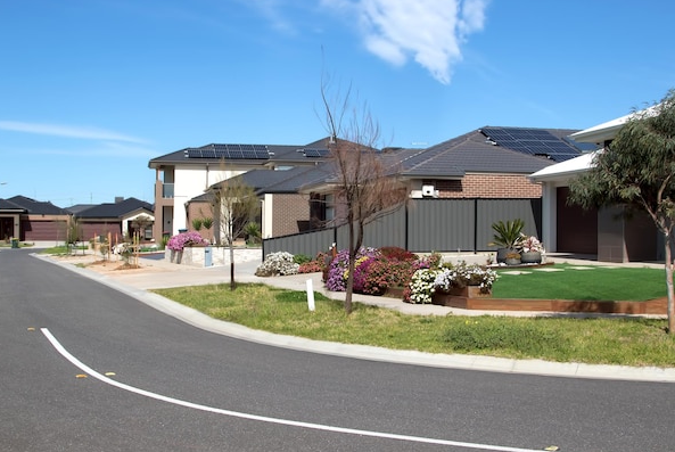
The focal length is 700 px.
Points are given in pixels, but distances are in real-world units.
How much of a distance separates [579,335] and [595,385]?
2751 mm

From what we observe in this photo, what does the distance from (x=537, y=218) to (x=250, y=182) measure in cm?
1877

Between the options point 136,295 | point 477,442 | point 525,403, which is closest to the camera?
point 477,442

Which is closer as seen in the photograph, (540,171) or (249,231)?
(540,171)

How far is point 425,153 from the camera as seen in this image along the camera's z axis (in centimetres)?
3101

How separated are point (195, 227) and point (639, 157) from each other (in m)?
33.9

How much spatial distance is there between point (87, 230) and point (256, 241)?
46.0 metres

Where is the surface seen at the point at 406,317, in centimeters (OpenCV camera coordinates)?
(141, 185, 1431)

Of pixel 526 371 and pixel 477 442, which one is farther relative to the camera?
pixel 526 371

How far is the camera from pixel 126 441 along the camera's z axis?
6275mm

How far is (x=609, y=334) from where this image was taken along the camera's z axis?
11.5 metres

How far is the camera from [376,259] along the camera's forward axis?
18978 millimetres

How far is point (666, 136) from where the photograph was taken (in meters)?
11.0

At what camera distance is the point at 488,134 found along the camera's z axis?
3629cm

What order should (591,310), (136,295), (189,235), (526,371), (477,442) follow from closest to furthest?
(477,442) → (526,371) → (591,310) → (136,295) → (189,235)

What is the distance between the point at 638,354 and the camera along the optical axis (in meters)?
10.2

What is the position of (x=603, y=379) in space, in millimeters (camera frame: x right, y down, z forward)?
(3490, 2014, 9265)

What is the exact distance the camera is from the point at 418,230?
2655 cm

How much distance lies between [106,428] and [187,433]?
0.81 meters

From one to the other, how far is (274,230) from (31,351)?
23.8 meters

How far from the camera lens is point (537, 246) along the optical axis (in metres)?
20.5

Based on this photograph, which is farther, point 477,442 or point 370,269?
point 370,269

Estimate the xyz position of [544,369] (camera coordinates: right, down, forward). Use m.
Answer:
(2.90, 2.01, 9.88)
